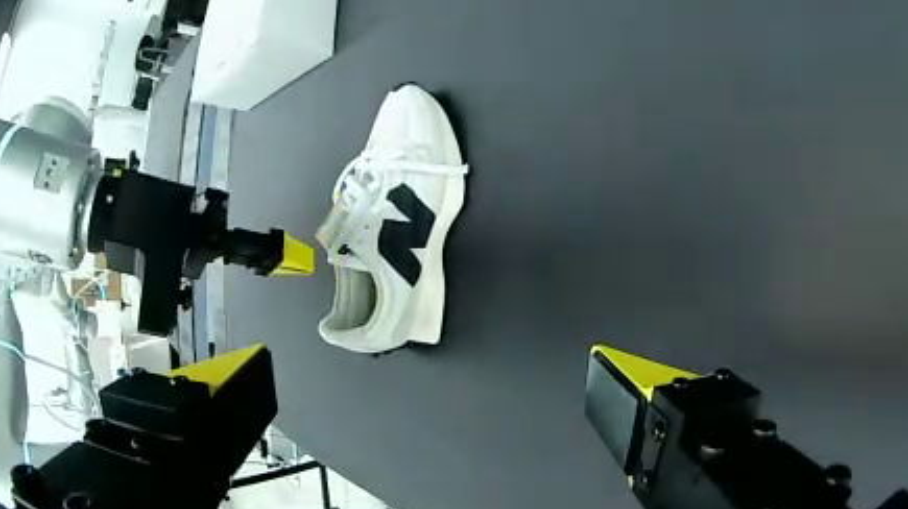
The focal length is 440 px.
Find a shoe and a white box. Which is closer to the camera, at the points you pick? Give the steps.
Shoe: pixel (397, 197), depth ≈ 43.6 cm
White box: pixel (268, 30), depth ≈ 59.1 cm
Comparison: 43.6 < 59.1
Answer: shoe
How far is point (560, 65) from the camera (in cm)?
38.8
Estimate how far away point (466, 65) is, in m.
0.472
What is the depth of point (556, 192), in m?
0.384
